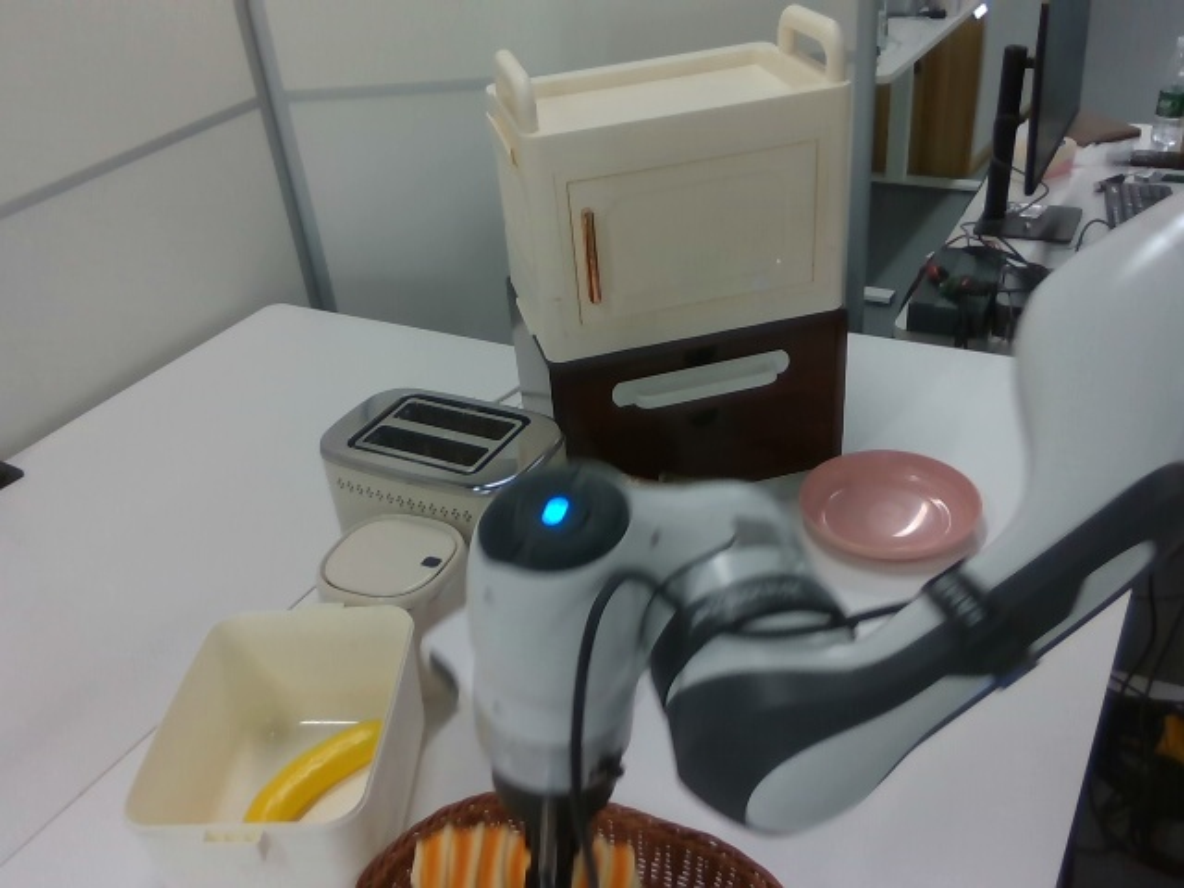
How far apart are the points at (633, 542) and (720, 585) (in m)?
0.050
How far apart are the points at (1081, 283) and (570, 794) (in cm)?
36.5
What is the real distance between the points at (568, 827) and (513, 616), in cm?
19.6
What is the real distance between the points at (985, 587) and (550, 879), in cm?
32.4
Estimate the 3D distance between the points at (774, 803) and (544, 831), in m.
0.204
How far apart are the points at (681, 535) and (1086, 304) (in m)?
0.205
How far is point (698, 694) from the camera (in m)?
0.497
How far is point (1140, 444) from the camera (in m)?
0.465
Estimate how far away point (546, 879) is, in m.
0.652
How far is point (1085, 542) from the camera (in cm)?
46.1
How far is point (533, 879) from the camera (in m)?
0.663
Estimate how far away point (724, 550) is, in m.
0.536
